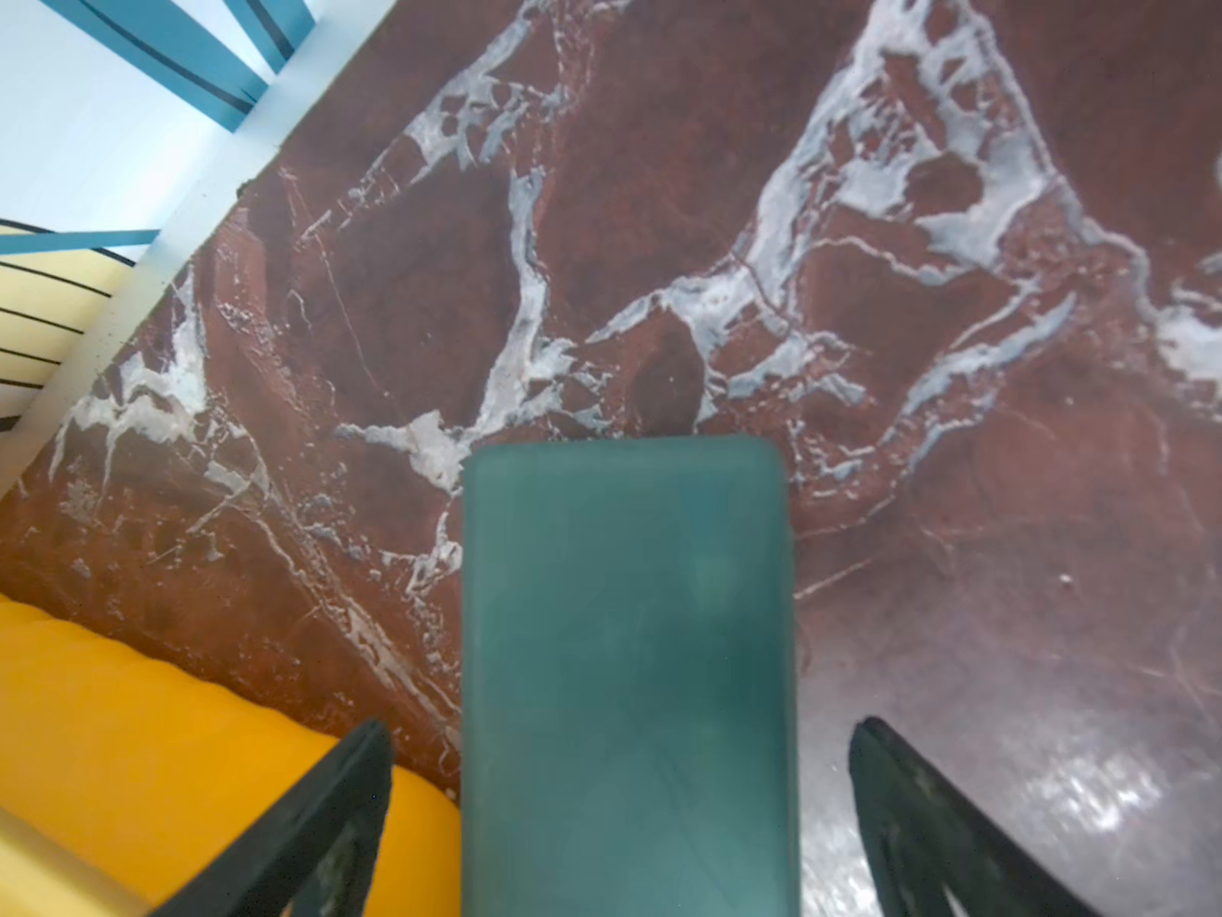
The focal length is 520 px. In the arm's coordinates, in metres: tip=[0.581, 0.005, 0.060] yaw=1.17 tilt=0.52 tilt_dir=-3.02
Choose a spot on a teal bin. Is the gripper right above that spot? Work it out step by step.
Teal bin: pixel (626, 619)
Where the gripper would land: (622, 740)
Error right in the image ≈ 0.000 m
Error up in the image ≈ 0.021 m
Image right, in the arm's axes = (cos(yaw), sin(yaw)) = (cos(1.17), sin(1.17)) = (0.390, 0.921)
Image up, in the arm's axes = (-sin(yaw), cos(yaw)) = (-0.921, 0.390)
Move = error right × image right + error up × image up = 0.000 × (0.390, 0.921) + 0.021 × (-0.921, 0.390) = (-0.019, 0.008) m
Goal = tip + move = (0.581, 0.005) + (-0.019, 0.008) = (0.562, 0.013) m
Length of the move = √((-0.019)² + 0.008²) = 0.021 m
Lined up (within 0.02 m)? 0.021 ≥ 0.02, so no
